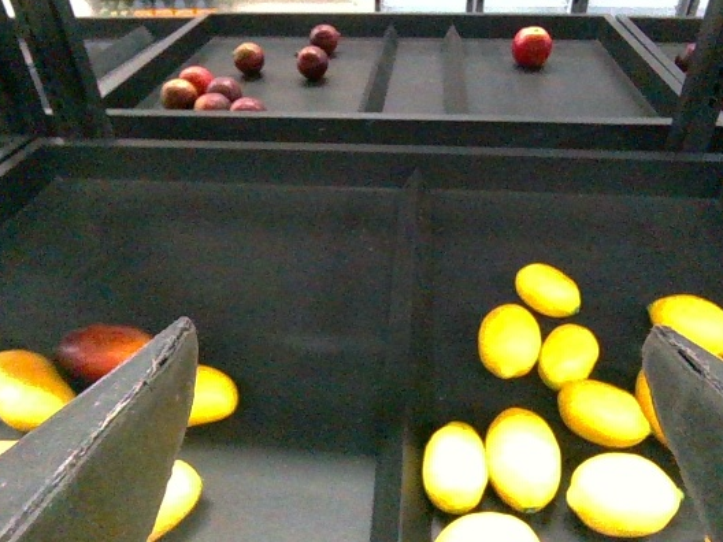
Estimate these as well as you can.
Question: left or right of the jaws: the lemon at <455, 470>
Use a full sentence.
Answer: Compared with the jaws, the lemon at <455, 470> is off to the right.

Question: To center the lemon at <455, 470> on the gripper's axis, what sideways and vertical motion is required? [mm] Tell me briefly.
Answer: Go 60mm to the right and 349mm down.

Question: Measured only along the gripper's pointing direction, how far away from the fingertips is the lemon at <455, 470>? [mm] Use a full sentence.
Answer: The remaining forward travel before the fingers are even with the lemon at <455, 470> is 220mm.

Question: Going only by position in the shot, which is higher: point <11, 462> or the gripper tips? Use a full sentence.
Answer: In the shot, the gripper tips appear higher than point <11, 462>.

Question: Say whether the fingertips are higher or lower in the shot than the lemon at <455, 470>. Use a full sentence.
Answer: In the shot, the fingertips appear higher than the lemon at <455, 470>.

